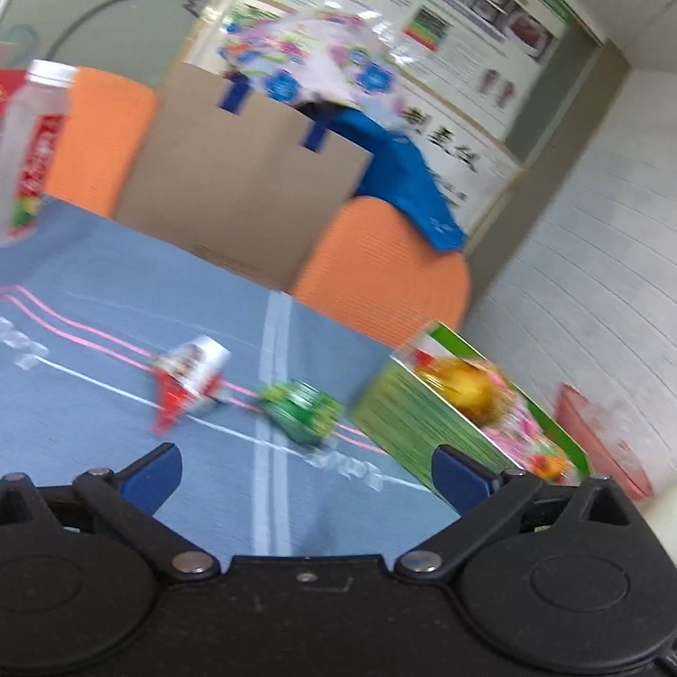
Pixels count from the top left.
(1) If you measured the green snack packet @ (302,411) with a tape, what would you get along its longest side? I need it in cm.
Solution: Estimated 5.7 cm.
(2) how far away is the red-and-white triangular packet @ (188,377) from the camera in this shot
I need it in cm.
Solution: Its depth is about 20.4 cm.
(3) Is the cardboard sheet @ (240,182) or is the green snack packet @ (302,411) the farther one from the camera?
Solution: The cardboard sheet is farther.
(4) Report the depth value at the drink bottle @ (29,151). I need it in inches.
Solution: It's roughly 8.2 in from the lens.
